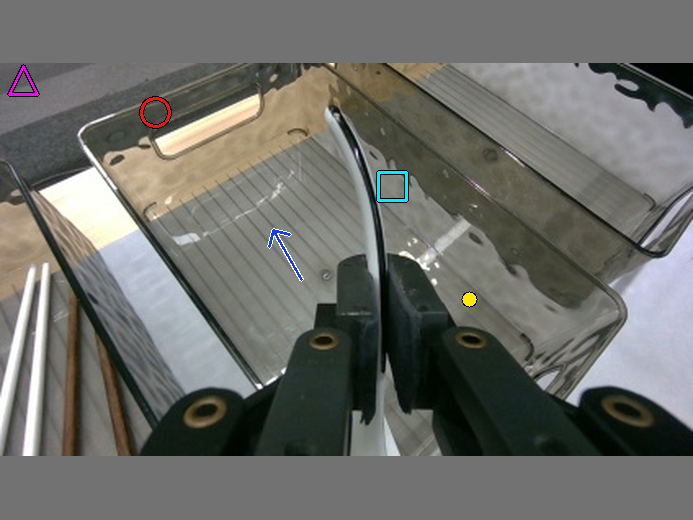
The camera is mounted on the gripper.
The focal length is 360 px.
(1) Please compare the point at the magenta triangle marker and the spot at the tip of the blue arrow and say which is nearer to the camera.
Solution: The spot at the tip of the blue arrow
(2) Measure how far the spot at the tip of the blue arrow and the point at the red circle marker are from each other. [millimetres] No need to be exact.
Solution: 103 mm
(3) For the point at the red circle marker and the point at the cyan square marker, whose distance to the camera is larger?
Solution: The point at the cyan square marker
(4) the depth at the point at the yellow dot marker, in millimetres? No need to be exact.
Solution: 243 mm
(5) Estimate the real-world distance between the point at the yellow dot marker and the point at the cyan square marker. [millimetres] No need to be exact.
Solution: 96 mm
